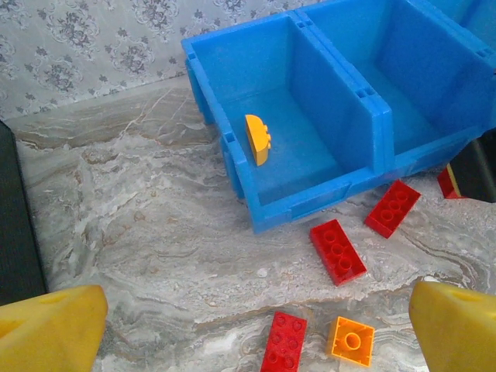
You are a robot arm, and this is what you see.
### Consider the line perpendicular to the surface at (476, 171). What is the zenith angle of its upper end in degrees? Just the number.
83

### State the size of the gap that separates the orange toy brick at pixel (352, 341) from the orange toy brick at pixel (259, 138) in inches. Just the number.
7.9

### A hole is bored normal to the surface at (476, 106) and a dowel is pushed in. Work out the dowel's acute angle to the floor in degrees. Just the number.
3

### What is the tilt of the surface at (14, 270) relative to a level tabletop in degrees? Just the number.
89

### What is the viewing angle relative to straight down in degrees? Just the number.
31

